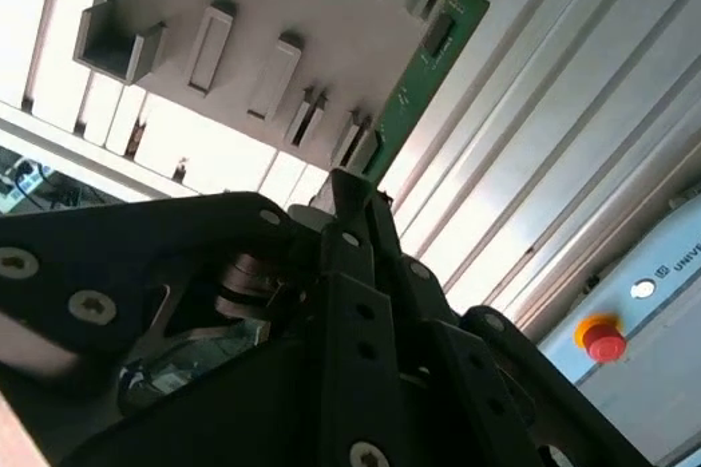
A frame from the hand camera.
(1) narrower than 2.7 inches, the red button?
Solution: Yes
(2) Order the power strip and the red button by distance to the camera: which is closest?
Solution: The red button
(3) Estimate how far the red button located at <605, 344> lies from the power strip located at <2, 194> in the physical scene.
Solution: Roughly 55.6 inches
